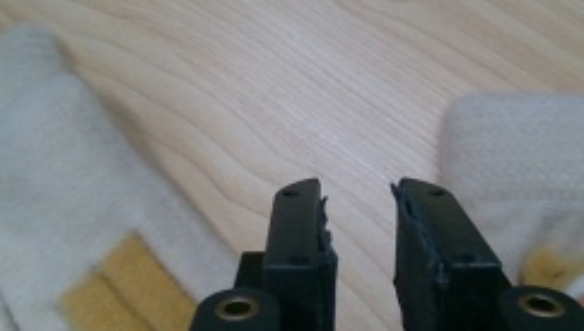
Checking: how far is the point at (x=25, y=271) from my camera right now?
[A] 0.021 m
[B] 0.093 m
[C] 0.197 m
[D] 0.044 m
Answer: C
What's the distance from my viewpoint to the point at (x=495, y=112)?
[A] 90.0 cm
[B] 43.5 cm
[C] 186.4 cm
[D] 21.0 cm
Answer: D
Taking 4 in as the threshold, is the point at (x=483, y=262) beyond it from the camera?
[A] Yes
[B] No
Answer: B
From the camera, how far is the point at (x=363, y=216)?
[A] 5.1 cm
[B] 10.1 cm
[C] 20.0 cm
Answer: C
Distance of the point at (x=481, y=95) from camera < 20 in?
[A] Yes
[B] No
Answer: A
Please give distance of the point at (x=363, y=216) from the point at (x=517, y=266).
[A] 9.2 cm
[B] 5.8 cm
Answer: B
